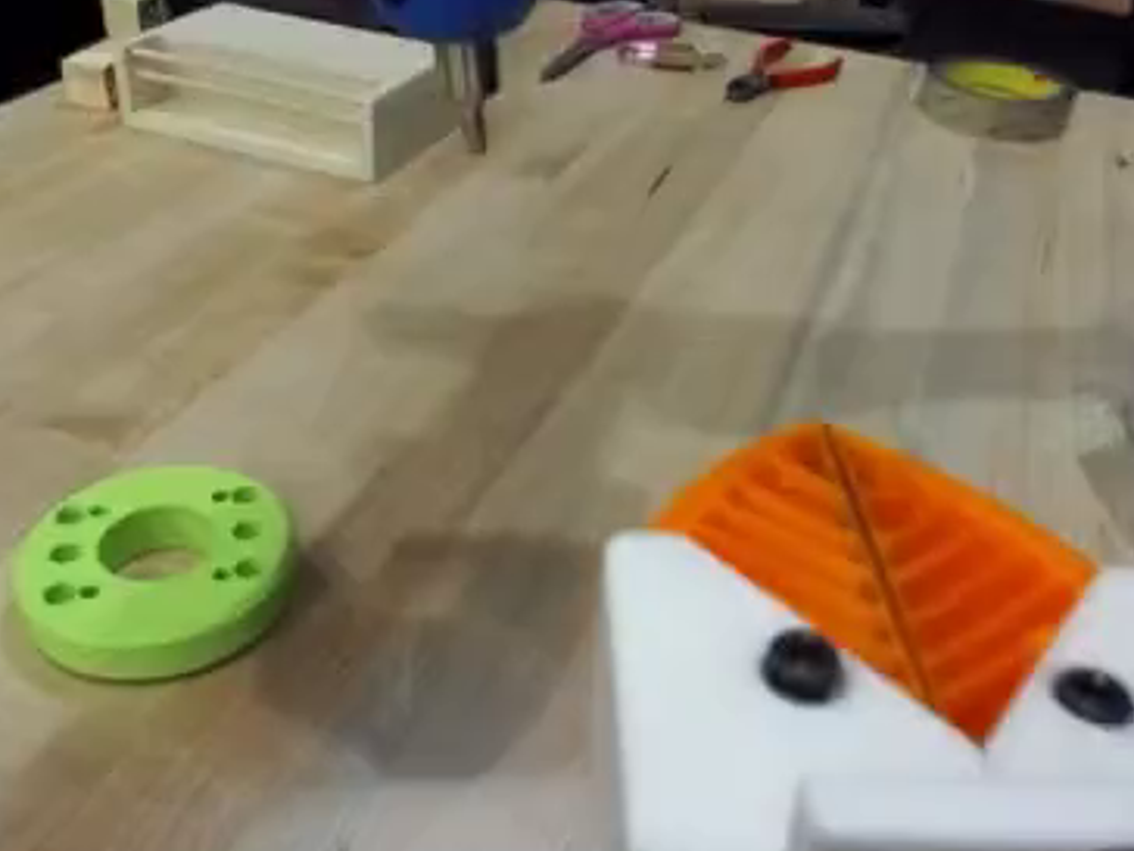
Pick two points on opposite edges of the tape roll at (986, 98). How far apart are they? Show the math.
Physical size ≈ 10.4 cm
Edges: (919, 87), (1069, 112)
Size in pixels = √((1069 − 919)² + (112 − 87)²) = 152 px
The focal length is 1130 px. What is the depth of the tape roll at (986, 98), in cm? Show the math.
Distance from the camera = focal length × physical size ÷ size in pixels = 1130 × 10.4 ÷ 152 = 77.3 cm
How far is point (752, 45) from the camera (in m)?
0.937
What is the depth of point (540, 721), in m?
0.349
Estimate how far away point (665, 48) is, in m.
0.905
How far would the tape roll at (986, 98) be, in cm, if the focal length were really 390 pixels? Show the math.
Distance from the camera = focal length × physical size ÷ size in pixels = 390 × 10.4 ÷ 152 = 26.7 cm
